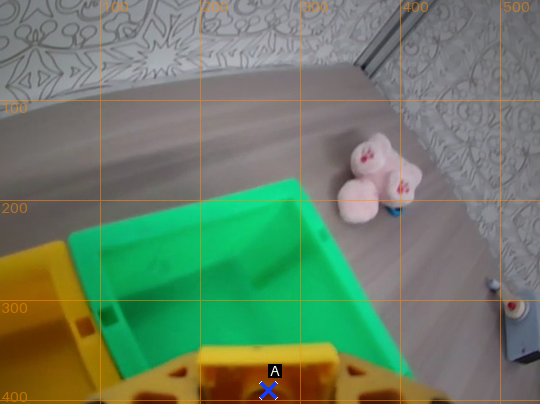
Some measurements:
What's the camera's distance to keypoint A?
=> 69 mm
